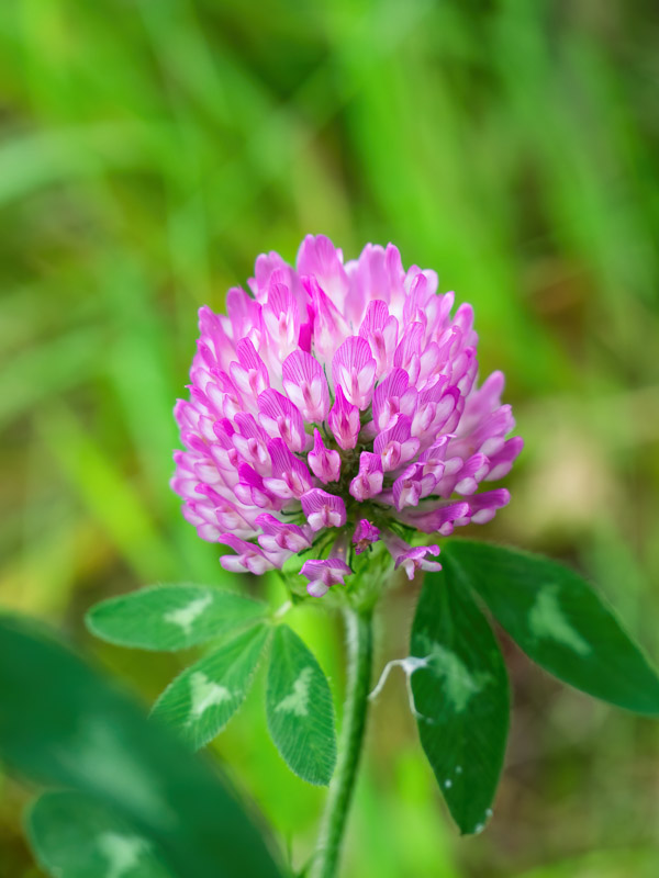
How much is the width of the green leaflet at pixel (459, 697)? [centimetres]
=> 0.8 centimetres
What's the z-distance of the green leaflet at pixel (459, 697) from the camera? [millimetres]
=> 108 millimetres
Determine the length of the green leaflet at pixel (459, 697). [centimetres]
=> 2.1 centimetres
